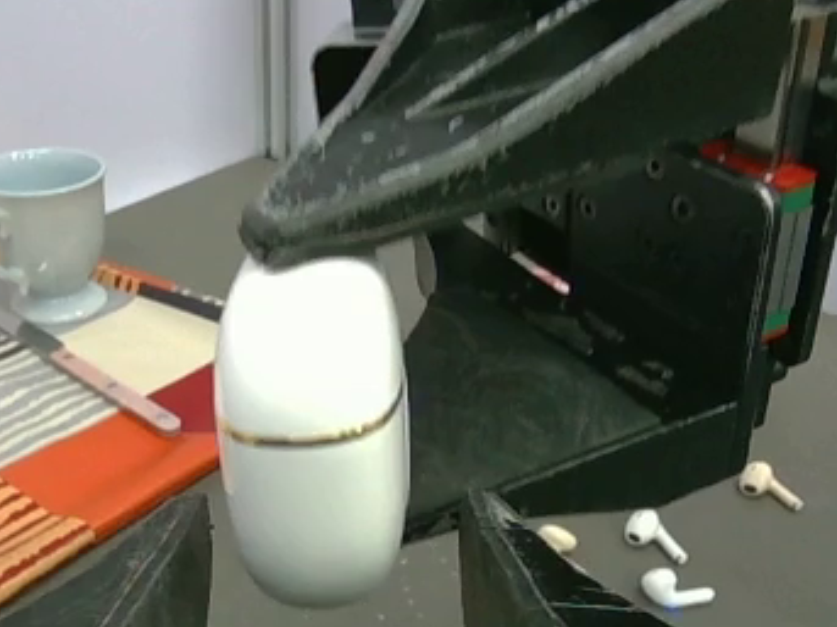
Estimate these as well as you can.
1. Across, is the case at pixel <313, 428> bigger than 0.47in?
A) Yes
B) No
A
2. Quick one: depth of the case at pixel <313, 428>?
A) 2.5in
B) 4.2in
C) 1.4in
B
3. How far does the case at pixel <313, 428> extend at its longest?
A) 1.6in
B) 0.8in
A
